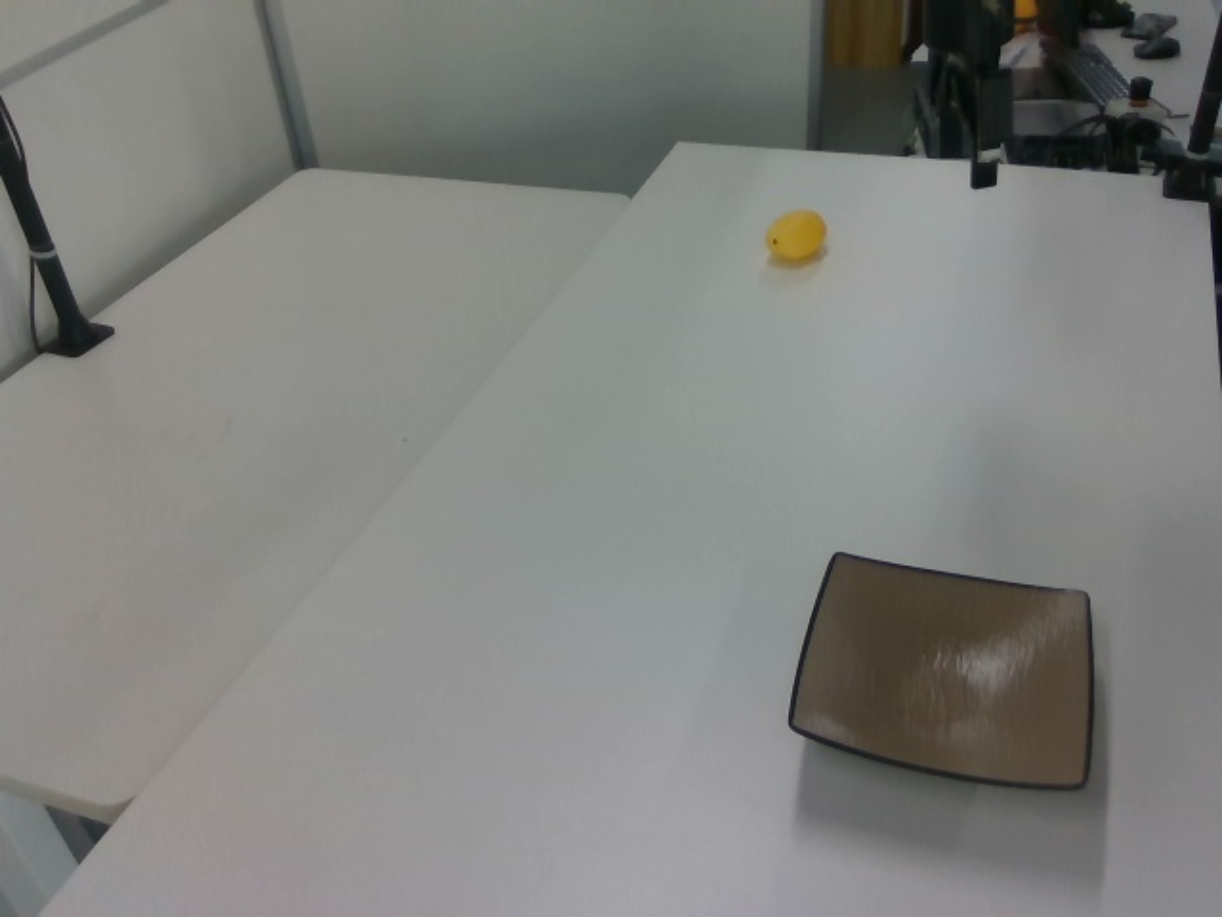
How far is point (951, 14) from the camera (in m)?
0.968
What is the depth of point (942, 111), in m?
1.080
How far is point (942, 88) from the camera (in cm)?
104.7
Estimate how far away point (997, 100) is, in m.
0.971
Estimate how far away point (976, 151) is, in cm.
100.8
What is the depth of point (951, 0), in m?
0.962
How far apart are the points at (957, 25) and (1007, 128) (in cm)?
9.5
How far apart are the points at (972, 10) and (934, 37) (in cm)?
4.0
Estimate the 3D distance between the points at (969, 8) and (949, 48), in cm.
3.5
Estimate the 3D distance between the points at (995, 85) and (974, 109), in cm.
4.1
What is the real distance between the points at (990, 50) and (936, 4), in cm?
5.9
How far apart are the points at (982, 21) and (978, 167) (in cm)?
12.0
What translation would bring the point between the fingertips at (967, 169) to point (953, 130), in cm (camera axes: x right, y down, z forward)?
-0.5, -4.2, 2.5
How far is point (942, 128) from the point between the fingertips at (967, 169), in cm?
5.2
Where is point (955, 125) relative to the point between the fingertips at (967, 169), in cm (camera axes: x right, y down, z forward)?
-0.4, -4.7, 2.2
